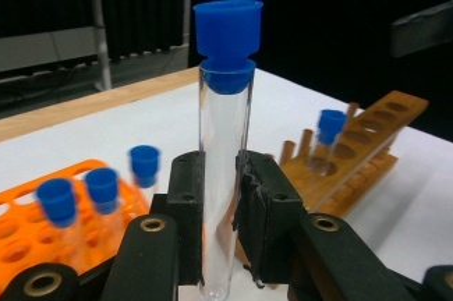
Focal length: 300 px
Prompt: From the camera's view, would pushing the test tube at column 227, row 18 on its right side make it slide toward the blue cap at column 56, row 197?
Response: yes

Prompt: If y coordinates were measured upward from the bottom edge of the photo, which of the blue cap at column 56, row 197 or the test tube would have the smaller y?
Response: the blue cap

Prompt: Is the test tube's center x pixel coordinate greater than the blue cap at column 56, row 197's?
Response: yes

Prompt: If the two were slid sideways, each keeping its distance from the camera, until they overlapped in the picture, which of the blue cap at column 56, row 197 or the test tube would be partly hidden?
Response: the blue cap

Prompt: Towing the blue cap at column 56, row 197 and the test tube away from the lens together, is the test tube the trailing one?
Response: yes

